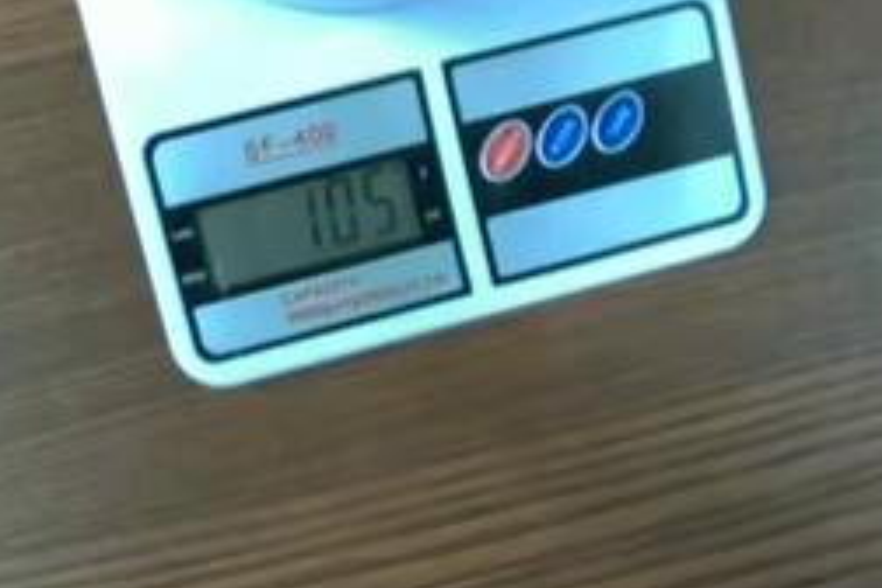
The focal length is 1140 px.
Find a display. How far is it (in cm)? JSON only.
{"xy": [334, 218], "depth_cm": 27.1}
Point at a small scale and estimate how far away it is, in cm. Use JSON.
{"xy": [418, 162], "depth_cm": 27.2}
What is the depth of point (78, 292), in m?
0.284
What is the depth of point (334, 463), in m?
0.289
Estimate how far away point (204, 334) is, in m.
0.270
